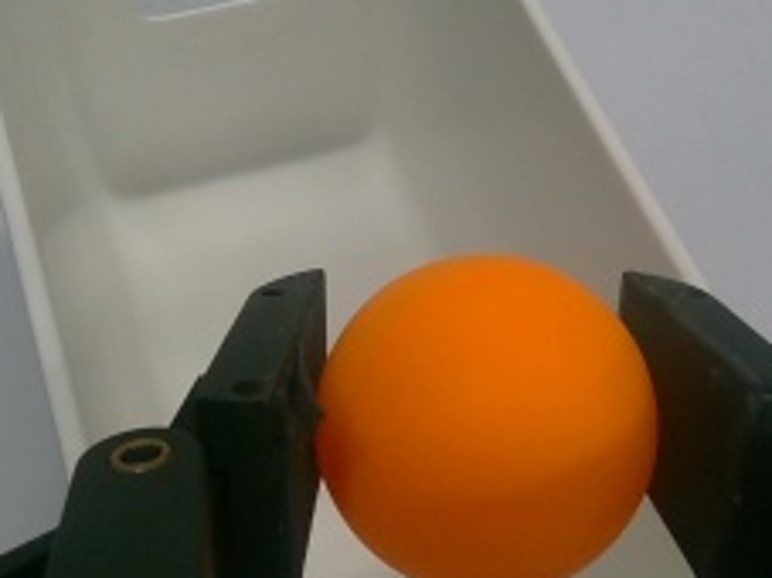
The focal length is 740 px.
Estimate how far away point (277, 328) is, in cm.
9.1
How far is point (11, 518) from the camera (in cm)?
18.6
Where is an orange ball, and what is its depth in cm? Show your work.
Pixel: (484, 389)
Opposite edges: (321, 425), (654, 425)
Apparent size = 654 - 321 = 333 px
Actual size ≈ 3.9 cm
Depth = focal length · actual size / apparent size = 740 · 3.9 / 333 = 8.7 cm
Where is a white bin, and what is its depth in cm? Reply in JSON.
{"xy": [283, 96], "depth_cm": 21.1}
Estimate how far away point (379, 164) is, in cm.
23.0
